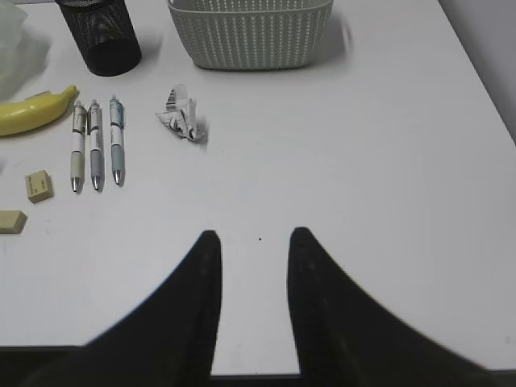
From the jaws, how far left or right is the pens at (97, 145)? Use a full sentence. If it isn't there, say 'n/a'. I need to move sideways to line up with the pens at (97, 145), and the move is 17.4cm to the left.
